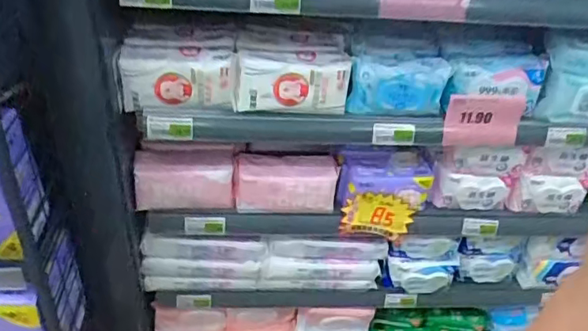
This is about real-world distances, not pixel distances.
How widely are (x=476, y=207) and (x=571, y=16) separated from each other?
41.7 cm

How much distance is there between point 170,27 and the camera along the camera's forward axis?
0.893 metres

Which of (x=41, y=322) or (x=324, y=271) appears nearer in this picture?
(x=41, y=322)

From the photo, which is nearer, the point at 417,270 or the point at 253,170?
the point at 253,170

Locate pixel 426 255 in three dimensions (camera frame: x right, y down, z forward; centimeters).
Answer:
(29.5, 20.0, 119.6)

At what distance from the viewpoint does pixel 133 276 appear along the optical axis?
3.842 ft

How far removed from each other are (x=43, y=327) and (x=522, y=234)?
0.963m

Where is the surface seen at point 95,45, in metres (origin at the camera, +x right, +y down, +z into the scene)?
(-0.300, -0.181, 0.811)

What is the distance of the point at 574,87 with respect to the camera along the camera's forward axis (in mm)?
963

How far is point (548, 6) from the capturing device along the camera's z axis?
86.8 cm

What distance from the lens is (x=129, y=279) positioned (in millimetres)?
1173

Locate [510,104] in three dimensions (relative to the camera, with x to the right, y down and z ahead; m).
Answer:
(0.397, -0.112, 0.982)

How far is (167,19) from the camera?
881 mm

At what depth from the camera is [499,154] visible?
3.484ft

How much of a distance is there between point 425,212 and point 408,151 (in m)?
0.139

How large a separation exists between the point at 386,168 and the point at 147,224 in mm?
503

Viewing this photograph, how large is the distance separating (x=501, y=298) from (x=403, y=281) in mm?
269

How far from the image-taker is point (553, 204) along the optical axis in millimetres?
1135

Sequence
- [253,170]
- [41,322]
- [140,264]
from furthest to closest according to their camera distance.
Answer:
[140,264] → [253,170] → [41,322]

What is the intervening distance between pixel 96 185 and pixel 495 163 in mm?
785

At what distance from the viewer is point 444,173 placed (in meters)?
1.094

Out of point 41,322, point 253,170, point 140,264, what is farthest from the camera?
point 140,264

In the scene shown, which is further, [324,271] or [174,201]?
[324,271]
